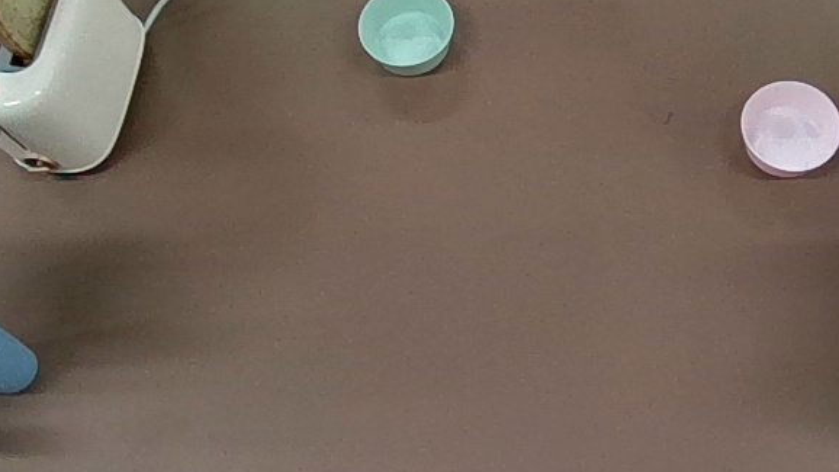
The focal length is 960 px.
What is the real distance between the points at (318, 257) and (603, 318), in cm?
34.8
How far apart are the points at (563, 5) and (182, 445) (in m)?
0.71
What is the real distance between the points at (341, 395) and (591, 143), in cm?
42.6
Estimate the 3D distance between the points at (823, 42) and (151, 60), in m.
0.87
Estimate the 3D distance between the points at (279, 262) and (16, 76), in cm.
34.5
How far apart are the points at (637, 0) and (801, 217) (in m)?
0.36
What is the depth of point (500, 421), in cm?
107.2
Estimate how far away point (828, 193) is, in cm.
116.1
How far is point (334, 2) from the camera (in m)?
1.27
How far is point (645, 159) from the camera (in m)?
1.18
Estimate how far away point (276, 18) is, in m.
1.26
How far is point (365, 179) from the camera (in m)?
1.18
